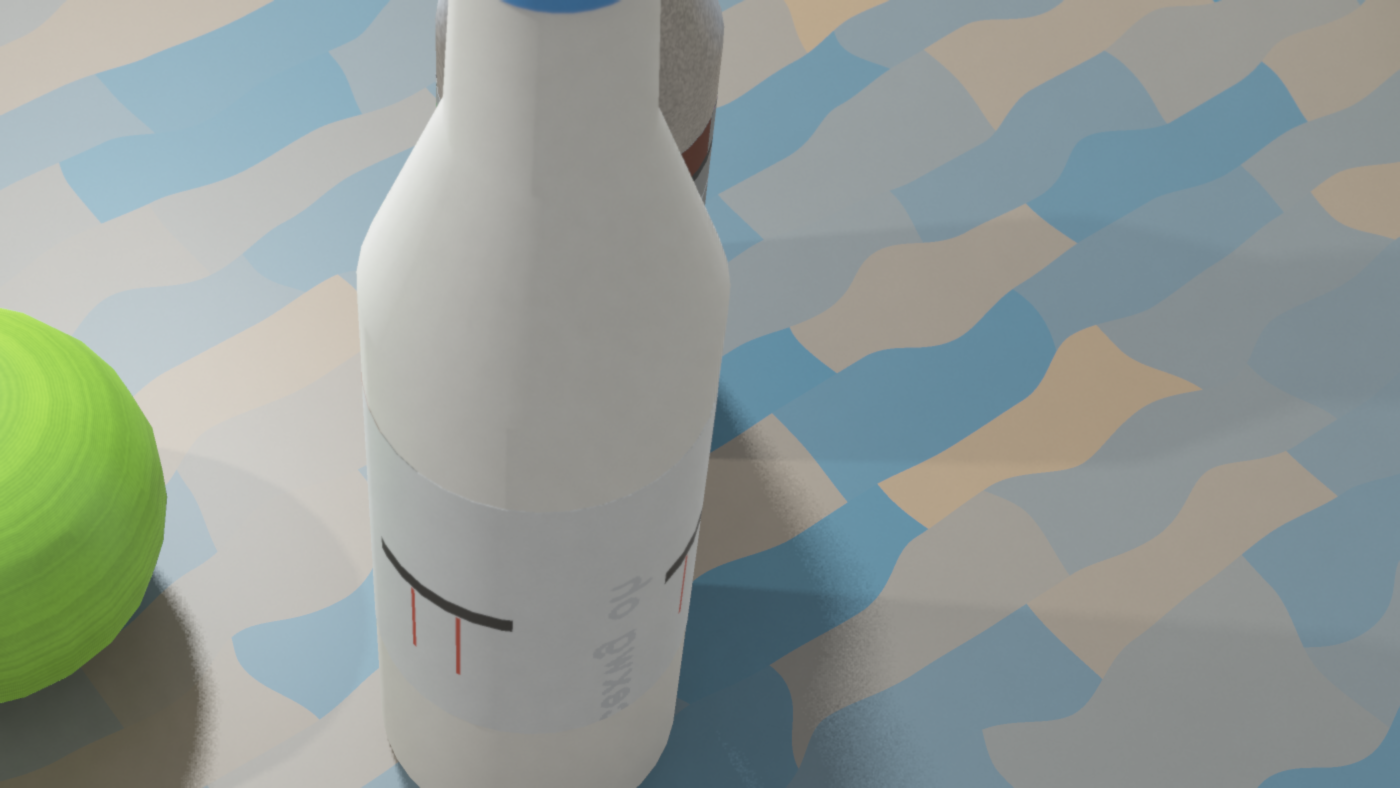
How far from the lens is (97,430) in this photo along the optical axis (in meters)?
0.478

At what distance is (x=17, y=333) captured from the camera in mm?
483

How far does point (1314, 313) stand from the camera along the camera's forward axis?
1.954ft

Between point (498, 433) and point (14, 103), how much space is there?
0.259 meters

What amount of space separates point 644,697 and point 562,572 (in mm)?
62

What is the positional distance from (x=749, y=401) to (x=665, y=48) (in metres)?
0.120

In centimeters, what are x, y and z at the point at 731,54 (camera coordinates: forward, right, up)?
(63.0, 0.8, 8.4)

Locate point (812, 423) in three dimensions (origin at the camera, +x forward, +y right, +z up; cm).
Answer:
(56.7, 2.5, -0.7)

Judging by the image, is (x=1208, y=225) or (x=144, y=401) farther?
(x=1208, y=225)

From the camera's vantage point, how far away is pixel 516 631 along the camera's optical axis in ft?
1.450

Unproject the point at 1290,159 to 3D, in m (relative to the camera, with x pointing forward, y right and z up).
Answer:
(0.623, 0.144, 0.057)

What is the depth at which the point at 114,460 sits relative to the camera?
0.479 m

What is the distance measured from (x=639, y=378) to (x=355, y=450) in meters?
0.175

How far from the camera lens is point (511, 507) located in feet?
1.346

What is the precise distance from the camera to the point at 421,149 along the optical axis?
38.4 cm

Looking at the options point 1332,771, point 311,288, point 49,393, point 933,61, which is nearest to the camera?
point 49,393

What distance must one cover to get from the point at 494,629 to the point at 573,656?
1.7 cm

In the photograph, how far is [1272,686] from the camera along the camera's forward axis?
0.536 m

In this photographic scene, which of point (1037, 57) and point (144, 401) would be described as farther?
point (1037, 57)

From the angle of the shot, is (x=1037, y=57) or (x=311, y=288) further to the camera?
(x=1037, y=57)

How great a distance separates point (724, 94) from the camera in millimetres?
622

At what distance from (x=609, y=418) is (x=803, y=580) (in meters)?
0.157

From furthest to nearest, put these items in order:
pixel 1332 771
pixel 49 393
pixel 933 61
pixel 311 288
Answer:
pixel 933 61 → pixel 311 288 → pixel 1332 771 → pixel 49 393
